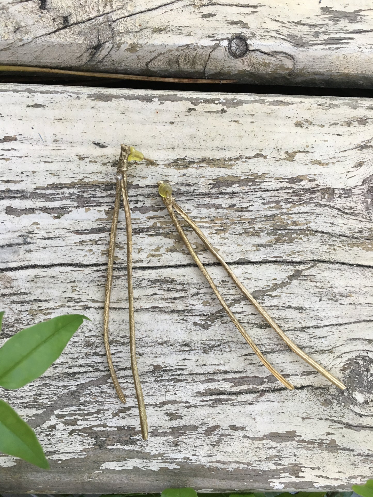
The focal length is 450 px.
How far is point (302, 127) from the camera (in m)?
0.148
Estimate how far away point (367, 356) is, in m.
0.155
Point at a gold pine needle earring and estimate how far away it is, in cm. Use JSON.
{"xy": [123, 193], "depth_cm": 14.2}
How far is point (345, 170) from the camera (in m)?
0.150
